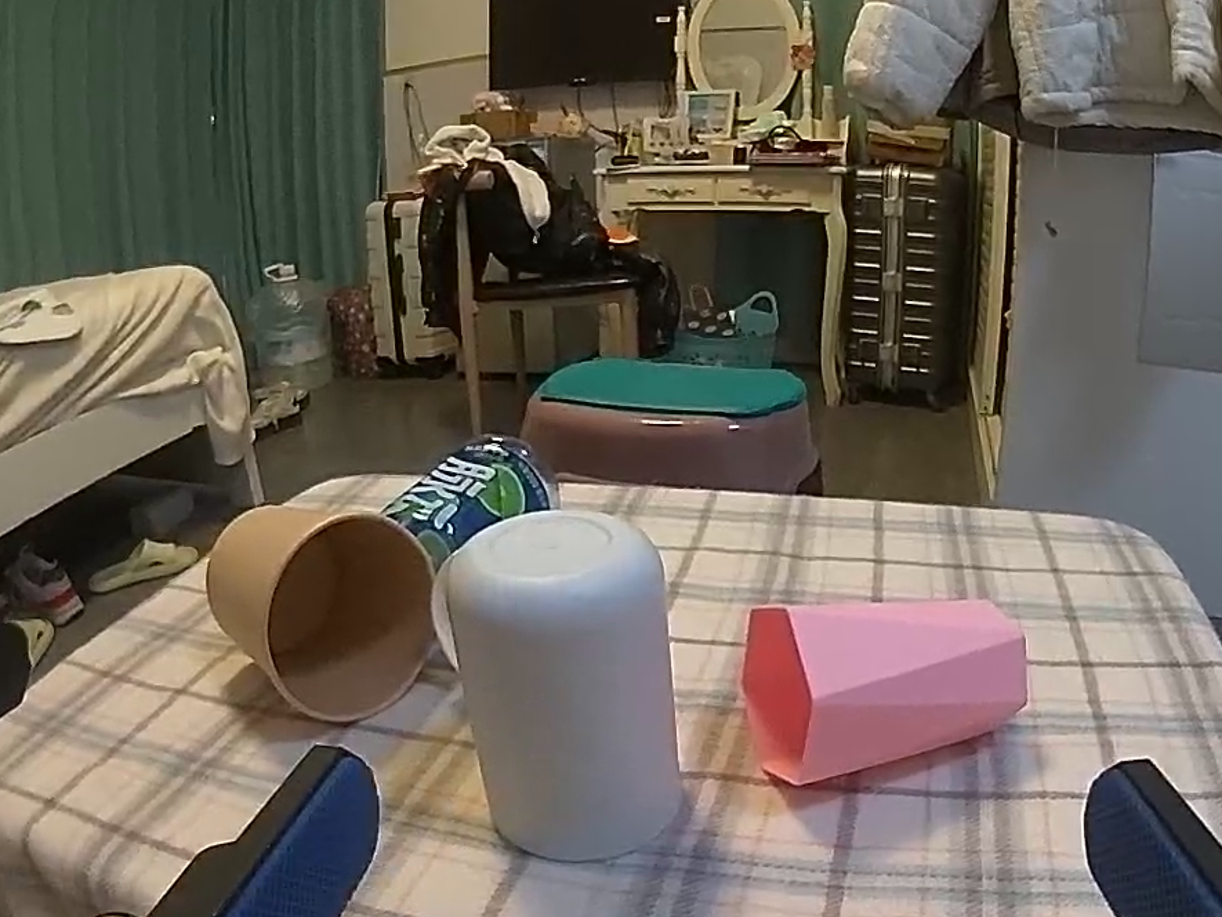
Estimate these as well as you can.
(1) Copying the photo's arrangement of the pink angular cup at pixel [862, 684] and the plain white cup at pixel [547, 604] onto a shelf, which side would the plain white cup at pixel [547, 604] occupy, right or left?
a) right
b) left
Solution: b) left
(2) Suppose the plain white cup at pixel [547, 604] gets packed so it sits right over the pink angular cup at pixel [862, 684]. In the photo, does the plain white cup at pixel [547, 604] move left or right?
a) right
b) left
Solution: a) right
